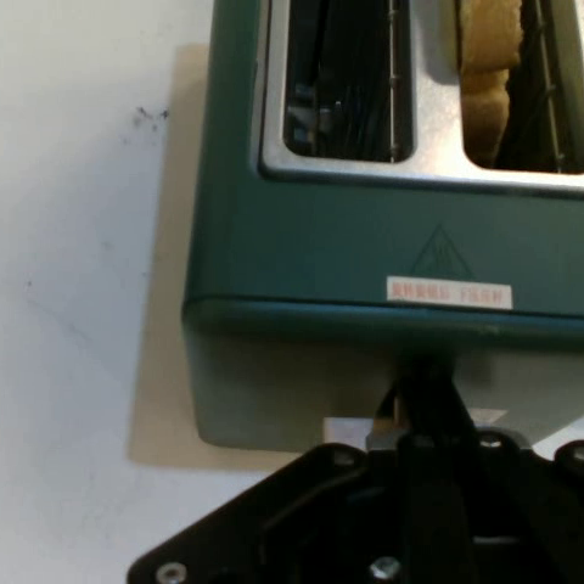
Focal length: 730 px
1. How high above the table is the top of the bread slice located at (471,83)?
16.1cm
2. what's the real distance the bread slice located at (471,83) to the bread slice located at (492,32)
1.5cm
